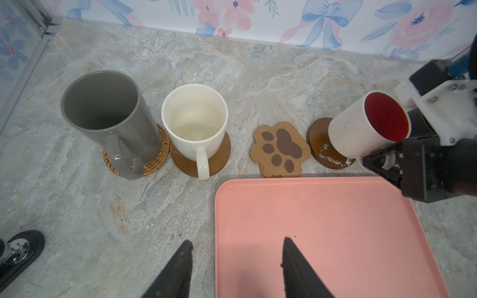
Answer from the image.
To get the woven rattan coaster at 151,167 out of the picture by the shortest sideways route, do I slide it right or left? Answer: left
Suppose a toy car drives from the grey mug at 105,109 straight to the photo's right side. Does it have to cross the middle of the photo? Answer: yes
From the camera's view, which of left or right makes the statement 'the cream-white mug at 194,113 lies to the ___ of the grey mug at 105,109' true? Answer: right
